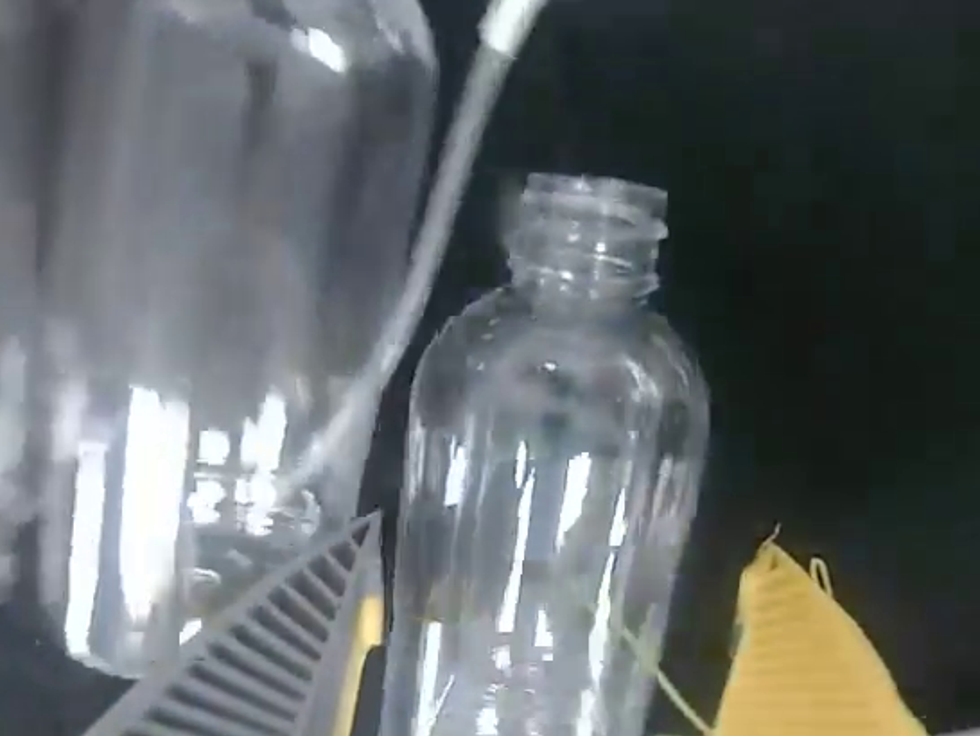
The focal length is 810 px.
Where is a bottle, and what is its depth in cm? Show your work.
Pixel: (246, 135)
Edge pixels: (48, 318), (370, 347)
Size in pixels = sqrt((370 - 48)^2 + (347 - 318)^2) = 323 px
Physical size: about 5.7 cm
Depth = focal length * physical size / size in pixels = 810 * 5.7 / 323 = 14.3 cm
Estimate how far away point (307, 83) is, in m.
0.129
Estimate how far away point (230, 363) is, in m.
0.145
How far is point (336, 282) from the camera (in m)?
0.138
